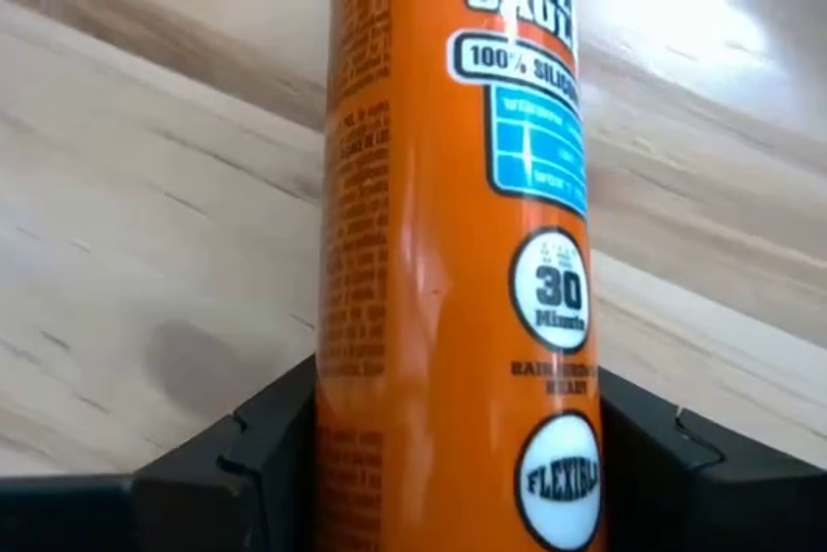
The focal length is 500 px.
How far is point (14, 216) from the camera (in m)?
0.121
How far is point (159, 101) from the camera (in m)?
0.131
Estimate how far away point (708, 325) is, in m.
0.116
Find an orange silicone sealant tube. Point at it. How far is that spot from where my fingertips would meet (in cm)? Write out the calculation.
Where the fingertips would meet: at (446, 368), depth ≈ 10.9 cm
Orange silicone sealant tube: at (459, 428), depth ≈ 6.1 cm
Forward = object depth - fingertip depth = 6.1 - 10.9 = -4.8 cm
Right of the fingertips ≈ -0.3 cm
Down from the fingertips ≈ -0.1 cm
Total distance = √(forward² + right² + down²) = √((-4.8)² + (-0.3)² + (-0.1)²) = 4.8 cm
